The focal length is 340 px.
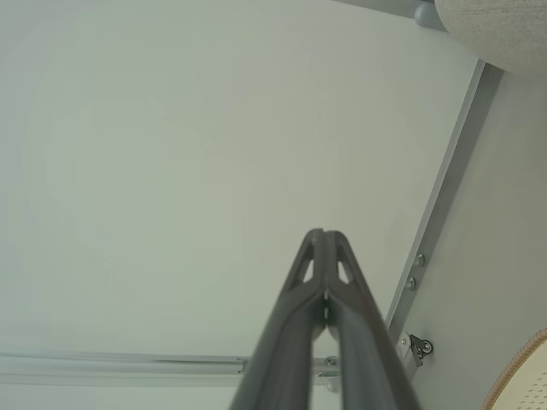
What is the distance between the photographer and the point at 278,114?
0.50m

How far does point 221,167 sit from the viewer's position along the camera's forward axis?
0.54m

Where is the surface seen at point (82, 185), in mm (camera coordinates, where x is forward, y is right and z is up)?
(583, -309, 32)

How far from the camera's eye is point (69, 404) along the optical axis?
2.586 ft

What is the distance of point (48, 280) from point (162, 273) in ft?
0.70

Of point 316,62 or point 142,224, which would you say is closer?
point 316,62

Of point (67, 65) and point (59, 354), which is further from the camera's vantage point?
point (59, 354)

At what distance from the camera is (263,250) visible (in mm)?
604

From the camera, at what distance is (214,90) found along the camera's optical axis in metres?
0.48

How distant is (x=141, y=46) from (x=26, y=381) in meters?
0.77

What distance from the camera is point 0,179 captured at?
57.7cm

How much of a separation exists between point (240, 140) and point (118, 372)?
63.4 centimetres

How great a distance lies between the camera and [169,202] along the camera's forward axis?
581 mm

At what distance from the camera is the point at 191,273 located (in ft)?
2.20

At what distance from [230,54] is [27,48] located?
281mm

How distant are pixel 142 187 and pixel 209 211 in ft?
0.37

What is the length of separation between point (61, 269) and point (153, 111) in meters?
0.38

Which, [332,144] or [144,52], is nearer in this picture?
[144,52]

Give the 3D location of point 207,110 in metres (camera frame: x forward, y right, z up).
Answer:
(0.490, -0.091, 0.133)

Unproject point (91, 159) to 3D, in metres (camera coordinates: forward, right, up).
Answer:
(0.560, -0.284, 0.072)

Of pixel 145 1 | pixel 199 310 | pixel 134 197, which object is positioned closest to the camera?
pixel 145 1

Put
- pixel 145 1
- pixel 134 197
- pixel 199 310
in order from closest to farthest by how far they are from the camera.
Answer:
pixel 145 1, pixel 134 197, pixel 199 310

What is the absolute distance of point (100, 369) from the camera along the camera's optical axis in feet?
2.57
